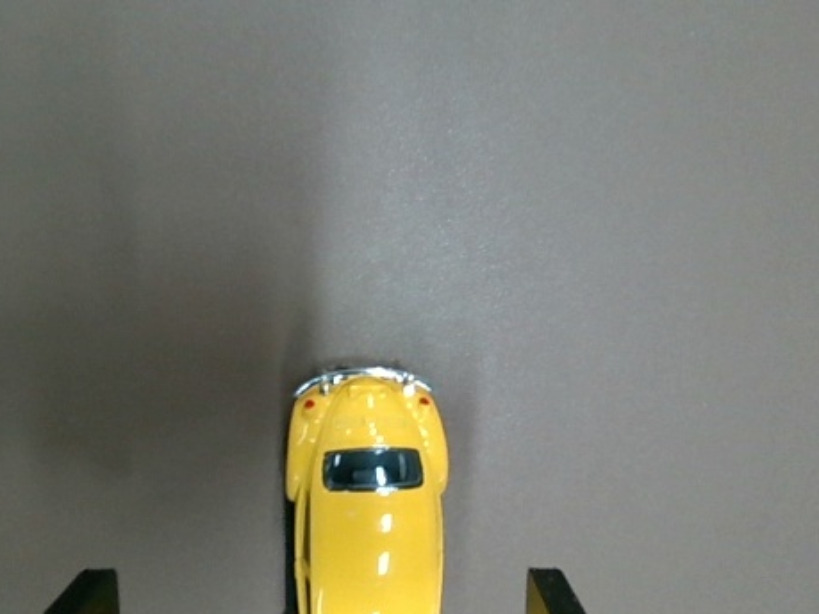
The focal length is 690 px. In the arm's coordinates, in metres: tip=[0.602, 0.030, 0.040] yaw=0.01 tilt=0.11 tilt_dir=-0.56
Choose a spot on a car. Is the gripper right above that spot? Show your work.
Car: at (366, 575)
Going straight down, the gripper lands at: (323, 567)
Gap right in the picture ≈ 0.010 m
Gap up in the picture ≈ -0.002 m
Picture right, in the arm's axes = (cos(yaw), sin(yaw)) = (cos(0.01), sin(0.01)) = (1.000, 0.010)
Picture up, in the arm's axes = (-sin(yaw), cos(yaw)) = (-0.010, 1.000)
Move = gap right × picture right + gap up × picture up = 0.010 × (1.000, 0.010) + (-0.002) × (-0.010, 1.000) = (0.010, -0.002) m
New position = tip + move = (0.602, 0.030) + (0.010, -0.002) = (0.612, 0.028) m
Length of the move = √(0.010² + (-0.002)²) = 0.010 m
Lined up (within 0.02 m)? 0.010 < 0.02, so yes
